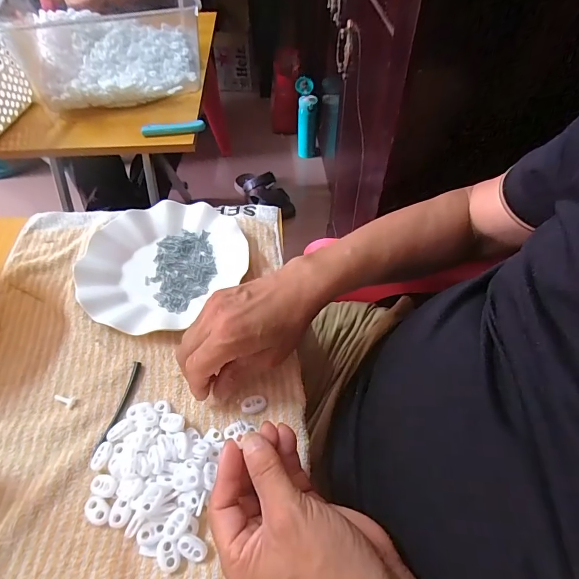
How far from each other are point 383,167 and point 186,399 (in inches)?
14.91

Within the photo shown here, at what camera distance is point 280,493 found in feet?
0.747

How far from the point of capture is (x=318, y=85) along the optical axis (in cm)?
129.0

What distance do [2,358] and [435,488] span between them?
40.7 centimetres

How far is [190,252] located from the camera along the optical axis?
44.9cm

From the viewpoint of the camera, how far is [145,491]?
28.9cm

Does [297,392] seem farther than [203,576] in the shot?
Yes

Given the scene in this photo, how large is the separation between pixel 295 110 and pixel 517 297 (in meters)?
1.372

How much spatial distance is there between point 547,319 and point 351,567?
0.610 feet

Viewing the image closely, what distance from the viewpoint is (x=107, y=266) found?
432 mm

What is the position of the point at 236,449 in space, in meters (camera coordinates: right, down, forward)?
(-0.037, 0.112, 0.265)

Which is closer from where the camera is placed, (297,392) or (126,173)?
(297,392)

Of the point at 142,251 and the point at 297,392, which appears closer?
the point at 297,392

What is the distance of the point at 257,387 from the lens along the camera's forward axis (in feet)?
1.154

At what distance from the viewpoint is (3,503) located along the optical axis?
301 mm

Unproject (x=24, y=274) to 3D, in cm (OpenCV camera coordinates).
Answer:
(-30.3, -1.7, 43.6)

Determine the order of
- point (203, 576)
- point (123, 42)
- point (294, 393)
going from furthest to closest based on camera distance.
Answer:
point (123, 42) > point (294, 393) > point (203, 576)

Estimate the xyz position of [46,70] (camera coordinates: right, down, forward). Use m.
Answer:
(-0.417, -0.376, 0.652)

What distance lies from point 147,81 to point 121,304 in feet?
1.524

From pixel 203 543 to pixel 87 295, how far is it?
260 millimetres

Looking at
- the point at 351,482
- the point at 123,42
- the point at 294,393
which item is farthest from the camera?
the point at 123,42

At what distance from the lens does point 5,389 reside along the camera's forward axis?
0.357 metres

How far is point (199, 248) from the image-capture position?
0.453m
